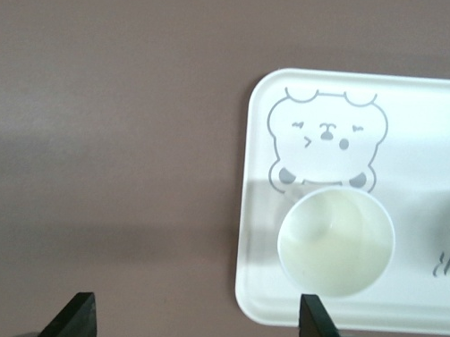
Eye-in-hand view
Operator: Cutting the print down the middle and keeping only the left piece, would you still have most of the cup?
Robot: No
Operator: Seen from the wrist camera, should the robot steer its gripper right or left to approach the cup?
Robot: Right
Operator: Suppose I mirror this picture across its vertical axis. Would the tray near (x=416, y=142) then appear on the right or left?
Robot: Left
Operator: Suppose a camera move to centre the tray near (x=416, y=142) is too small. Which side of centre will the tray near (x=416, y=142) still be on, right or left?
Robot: Right
